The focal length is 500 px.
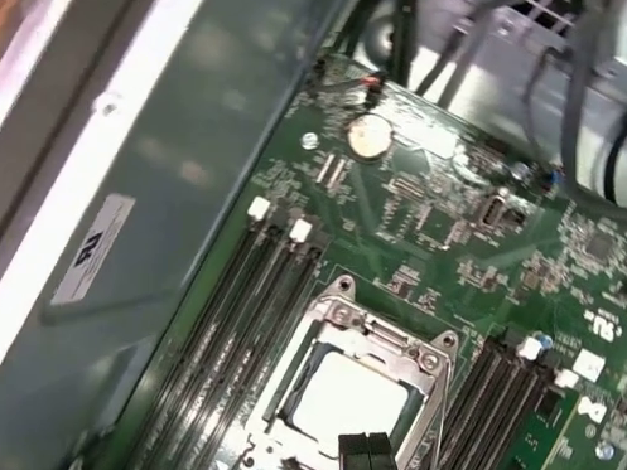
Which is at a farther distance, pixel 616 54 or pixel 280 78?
pixel 280 78

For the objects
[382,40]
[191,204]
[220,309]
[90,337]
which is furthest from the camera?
[382,40]

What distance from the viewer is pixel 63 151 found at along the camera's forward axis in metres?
0.086

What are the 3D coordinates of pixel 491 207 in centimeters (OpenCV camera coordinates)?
(8.1, -1.3, 22.4)

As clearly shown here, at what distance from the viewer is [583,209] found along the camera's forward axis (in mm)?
235

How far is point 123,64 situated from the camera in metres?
0.086

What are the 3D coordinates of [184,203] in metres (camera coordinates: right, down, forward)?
(-0.044, -0.011, 0.175)

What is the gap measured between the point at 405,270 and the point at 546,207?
7.5cm

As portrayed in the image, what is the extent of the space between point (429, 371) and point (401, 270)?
0.048m

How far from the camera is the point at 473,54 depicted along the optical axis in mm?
254

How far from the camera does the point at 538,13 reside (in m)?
0.239

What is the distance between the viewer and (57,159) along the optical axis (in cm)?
8.6

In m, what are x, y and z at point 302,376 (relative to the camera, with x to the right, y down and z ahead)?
(-0.005, 0.065, 0.228)

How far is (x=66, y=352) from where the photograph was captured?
5.56 inches

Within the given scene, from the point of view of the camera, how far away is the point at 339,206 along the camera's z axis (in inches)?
9.28

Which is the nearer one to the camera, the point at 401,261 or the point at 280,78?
the point at 280,78

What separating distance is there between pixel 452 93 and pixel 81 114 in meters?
0.206

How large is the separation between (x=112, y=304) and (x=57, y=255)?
0.077 metres

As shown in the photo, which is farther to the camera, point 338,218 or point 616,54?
point 338,218

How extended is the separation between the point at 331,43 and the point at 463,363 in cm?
16.9

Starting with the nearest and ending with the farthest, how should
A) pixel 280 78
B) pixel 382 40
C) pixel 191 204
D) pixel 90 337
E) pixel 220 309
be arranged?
pixel 90 337
pixel 191 204
pixel 280 78
pixel 220 309
pixel 382 40

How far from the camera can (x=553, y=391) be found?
0.216 meters

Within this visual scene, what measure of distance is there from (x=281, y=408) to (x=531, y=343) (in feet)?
0.380
